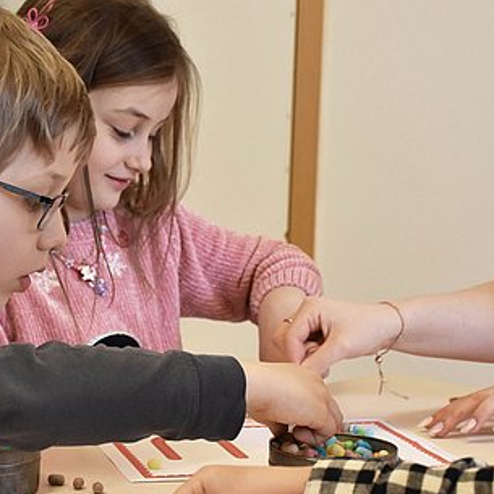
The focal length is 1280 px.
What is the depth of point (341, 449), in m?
1.220
